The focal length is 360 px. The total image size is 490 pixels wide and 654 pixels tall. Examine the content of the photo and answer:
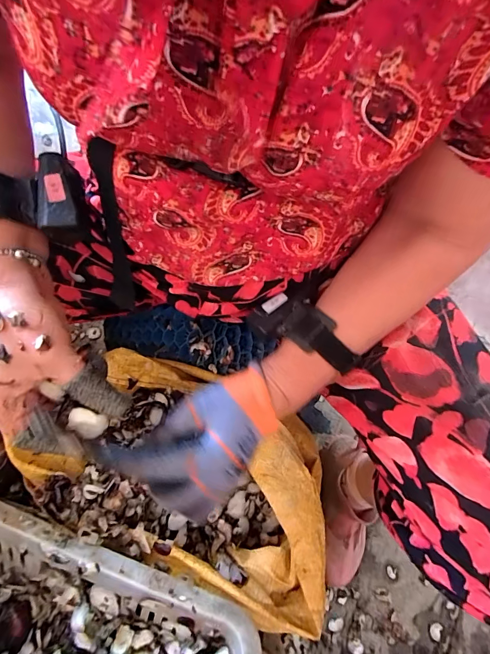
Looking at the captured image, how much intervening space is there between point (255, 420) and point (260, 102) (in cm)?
20.9

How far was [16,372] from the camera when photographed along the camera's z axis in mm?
246

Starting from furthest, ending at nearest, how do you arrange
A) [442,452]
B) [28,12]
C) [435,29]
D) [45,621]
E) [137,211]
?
1. [45,621]
2. [137,211]
3. [442,452]
4. [28,12]
5. [435,29]

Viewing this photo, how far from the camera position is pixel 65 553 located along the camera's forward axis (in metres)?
0.34

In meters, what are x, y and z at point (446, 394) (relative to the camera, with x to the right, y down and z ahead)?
(0.151, 0.050, 0.269)

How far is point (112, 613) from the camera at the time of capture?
35.5 cm

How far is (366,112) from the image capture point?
172mm

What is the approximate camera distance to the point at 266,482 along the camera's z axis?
15.40 inches

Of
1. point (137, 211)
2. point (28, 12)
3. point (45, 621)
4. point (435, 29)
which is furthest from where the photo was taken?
point (45, 621)

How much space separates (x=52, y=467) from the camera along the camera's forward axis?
16.46 inches

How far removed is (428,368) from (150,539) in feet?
1.03

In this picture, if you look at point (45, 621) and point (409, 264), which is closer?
point (409, 264)

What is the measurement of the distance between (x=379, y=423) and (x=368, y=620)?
496 millimetres

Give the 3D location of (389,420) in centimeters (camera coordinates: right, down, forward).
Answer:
(11.7, 7.6, 29.4)

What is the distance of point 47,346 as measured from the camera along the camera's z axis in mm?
246

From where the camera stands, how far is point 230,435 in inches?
10.48

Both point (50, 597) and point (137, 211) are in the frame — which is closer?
point (137, 211)

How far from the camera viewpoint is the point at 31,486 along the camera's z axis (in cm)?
39.8

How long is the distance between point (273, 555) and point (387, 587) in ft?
1.25

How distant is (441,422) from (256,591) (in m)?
0.27

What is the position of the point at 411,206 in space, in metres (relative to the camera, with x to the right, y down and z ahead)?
(0.127, -0.092, 0.276)

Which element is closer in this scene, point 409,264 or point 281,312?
point 409,264

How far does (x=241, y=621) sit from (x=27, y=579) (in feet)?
0.77
